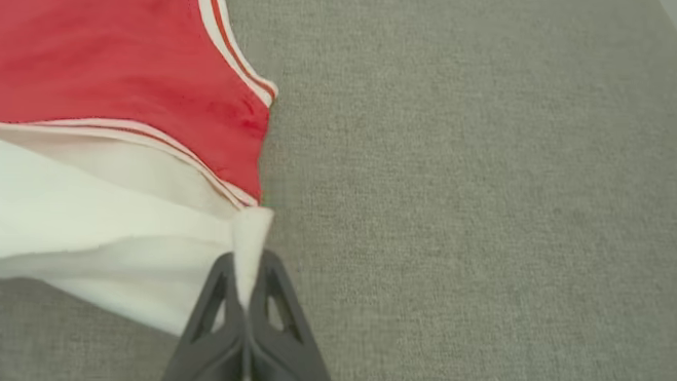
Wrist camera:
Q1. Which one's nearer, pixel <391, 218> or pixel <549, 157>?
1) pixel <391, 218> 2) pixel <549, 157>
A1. 1

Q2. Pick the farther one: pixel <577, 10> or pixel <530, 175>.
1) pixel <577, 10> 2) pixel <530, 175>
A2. 1

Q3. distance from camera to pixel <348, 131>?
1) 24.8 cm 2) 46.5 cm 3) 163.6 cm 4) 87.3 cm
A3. 1

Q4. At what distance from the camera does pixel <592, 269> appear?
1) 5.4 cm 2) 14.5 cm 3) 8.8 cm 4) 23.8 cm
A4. 4

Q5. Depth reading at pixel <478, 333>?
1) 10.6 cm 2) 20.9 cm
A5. 2

